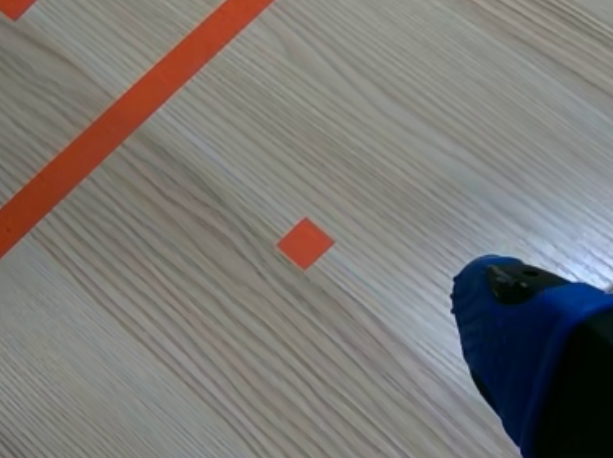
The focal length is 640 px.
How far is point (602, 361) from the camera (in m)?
0.081
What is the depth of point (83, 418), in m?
0.282
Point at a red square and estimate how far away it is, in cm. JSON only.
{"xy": [306, 241], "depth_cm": 30.1}
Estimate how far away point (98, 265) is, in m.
0.303
